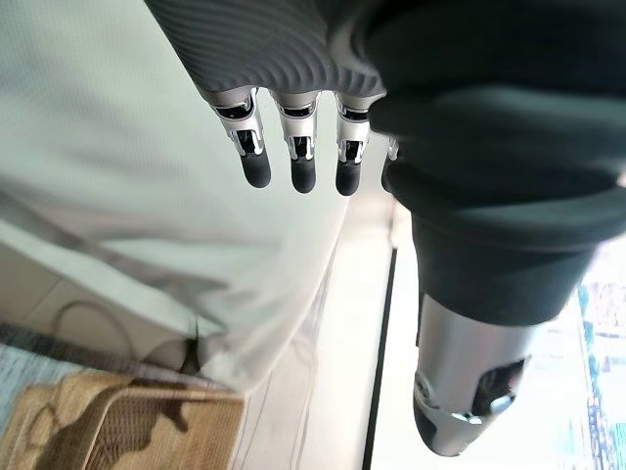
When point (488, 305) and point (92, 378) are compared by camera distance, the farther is point (92, 378).
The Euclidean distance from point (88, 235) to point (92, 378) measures 0.229 metres.
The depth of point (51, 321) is 0.333 metres.
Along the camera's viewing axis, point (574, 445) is 1.323 metres out.
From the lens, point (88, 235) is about 0.298 metres away.
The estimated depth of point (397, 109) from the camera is 0.058 metres.
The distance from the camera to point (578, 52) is 0.041 metres.
